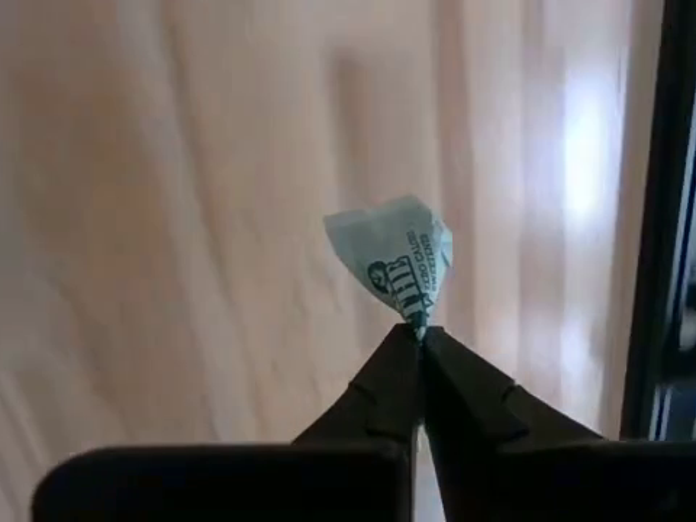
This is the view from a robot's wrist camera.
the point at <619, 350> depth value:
28.0 centimeters
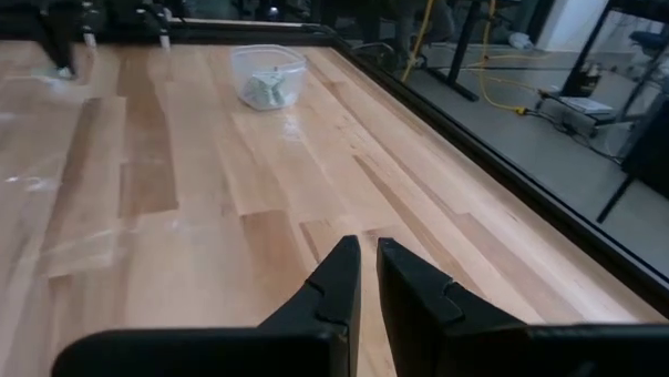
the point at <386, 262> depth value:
8.9 centimeters
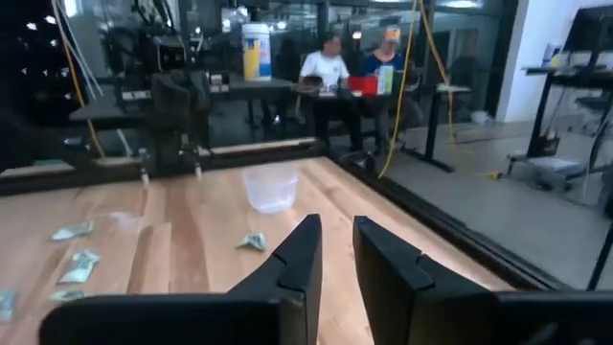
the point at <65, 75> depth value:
303.3 centimeters
